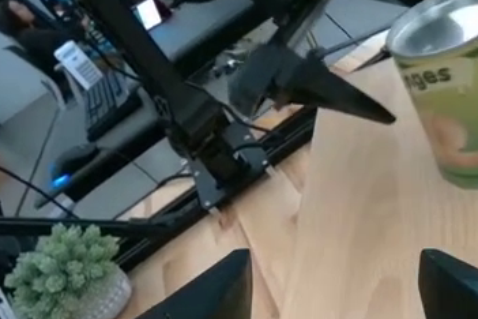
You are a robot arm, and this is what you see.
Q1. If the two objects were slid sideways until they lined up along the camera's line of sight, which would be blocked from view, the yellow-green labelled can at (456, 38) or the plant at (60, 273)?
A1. the plant

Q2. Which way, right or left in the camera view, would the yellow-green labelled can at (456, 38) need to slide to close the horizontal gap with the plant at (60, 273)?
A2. left

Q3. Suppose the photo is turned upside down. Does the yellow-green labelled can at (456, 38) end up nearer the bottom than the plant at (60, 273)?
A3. yes

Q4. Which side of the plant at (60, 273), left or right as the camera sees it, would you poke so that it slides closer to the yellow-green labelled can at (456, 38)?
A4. left

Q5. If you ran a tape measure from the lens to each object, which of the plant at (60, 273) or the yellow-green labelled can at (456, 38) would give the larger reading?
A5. the plant

